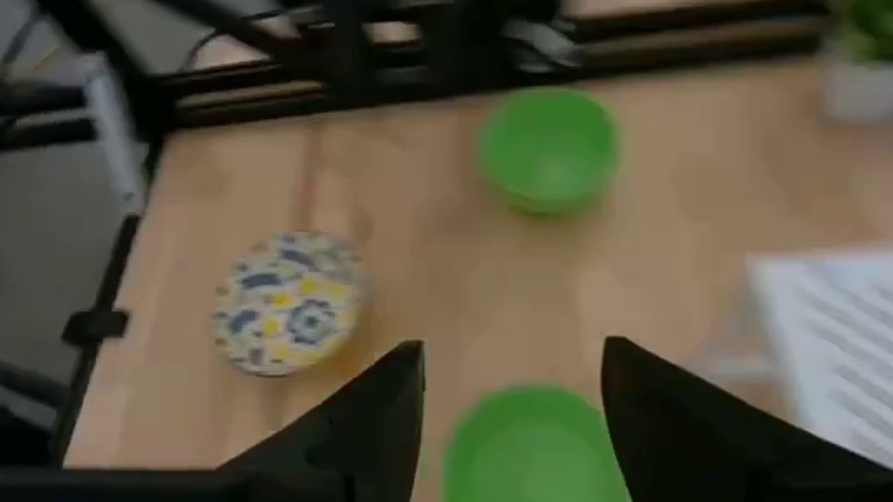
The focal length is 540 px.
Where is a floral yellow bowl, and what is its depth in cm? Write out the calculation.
Position in the image: (289, 304)
Opposite edges: (217, 304), (360, 304)
Span in pixels = 360 - 217 = 143 px
Physical span: about 11.3 cm
Depth = focal length * physical span / span in pixels = 540 * 11.3 / 143 = 42.7 cm
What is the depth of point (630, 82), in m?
0.54
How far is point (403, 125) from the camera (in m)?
0.56
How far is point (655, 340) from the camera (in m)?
0.41
